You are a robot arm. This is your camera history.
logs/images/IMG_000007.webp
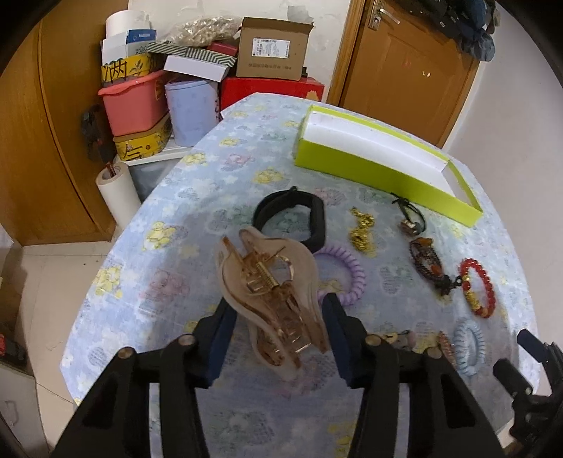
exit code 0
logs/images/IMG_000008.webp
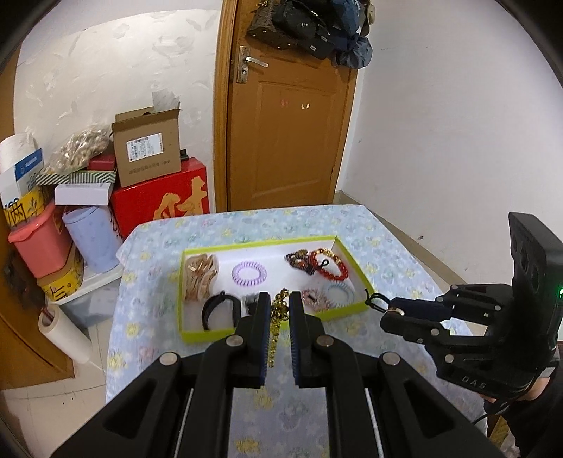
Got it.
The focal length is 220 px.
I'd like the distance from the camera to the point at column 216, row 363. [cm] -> 6.5 cm
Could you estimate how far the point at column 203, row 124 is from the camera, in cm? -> 81.7 cm
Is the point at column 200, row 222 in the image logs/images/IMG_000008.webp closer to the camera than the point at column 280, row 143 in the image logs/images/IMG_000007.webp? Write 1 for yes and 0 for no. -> 0
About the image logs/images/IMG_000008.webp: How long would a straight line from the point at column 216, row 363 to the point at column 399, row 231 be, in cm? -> 151.9 cm
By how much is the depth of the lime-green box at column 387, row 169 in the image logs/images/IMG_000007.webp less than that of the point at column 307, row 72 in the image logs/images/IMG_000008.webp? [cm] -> 66.8 cm
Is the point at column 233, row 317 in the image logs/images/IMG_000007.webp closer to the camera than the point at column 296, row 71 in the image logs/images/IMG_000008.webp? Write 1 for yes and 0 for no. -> 1
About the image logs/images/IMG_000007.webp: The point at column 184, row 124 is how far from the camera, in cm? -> 63.7 cm
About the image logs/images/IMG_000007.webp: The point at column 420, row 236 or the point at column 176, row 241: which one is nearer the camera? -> The point at column 176, row 241
